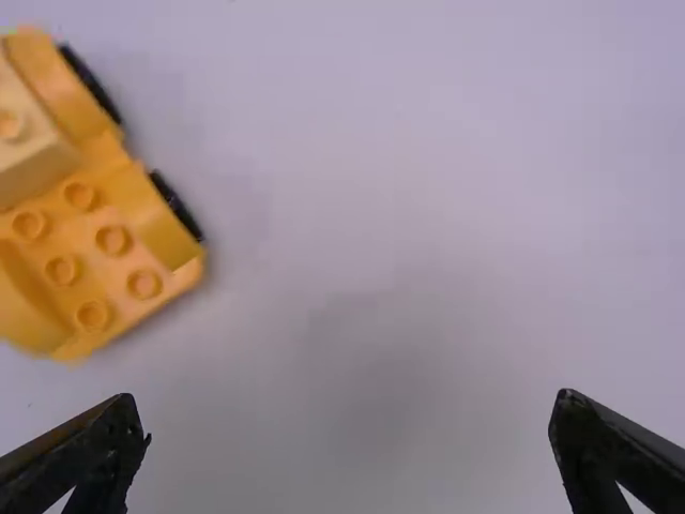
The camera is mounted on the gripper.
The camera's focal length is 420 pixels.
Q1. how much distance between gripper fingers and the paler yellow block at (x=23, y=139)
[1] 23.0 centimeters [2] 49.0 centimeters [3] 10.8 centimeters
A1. 3

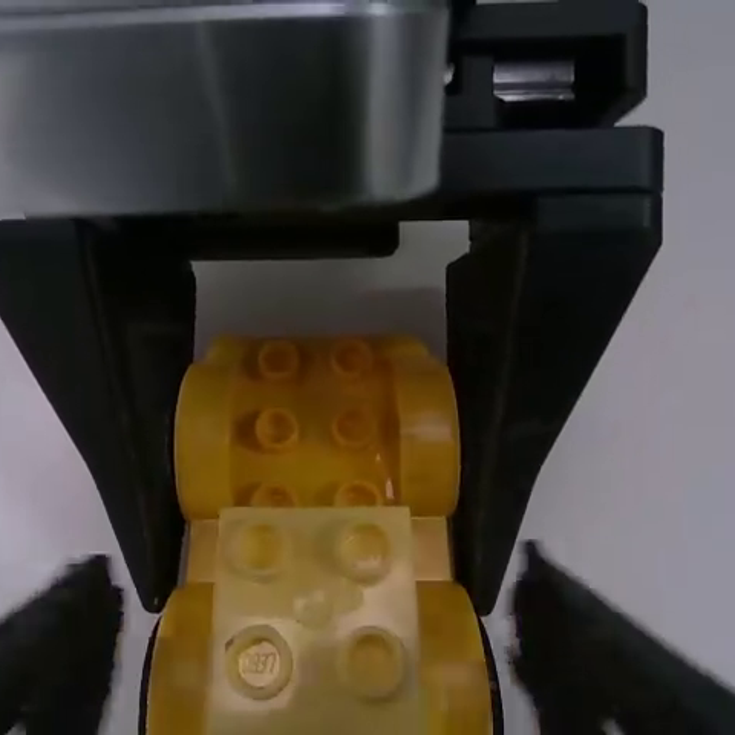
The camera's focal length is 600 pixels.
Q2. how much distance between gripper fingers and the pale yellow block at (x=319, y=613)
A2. 0.4 centimeters

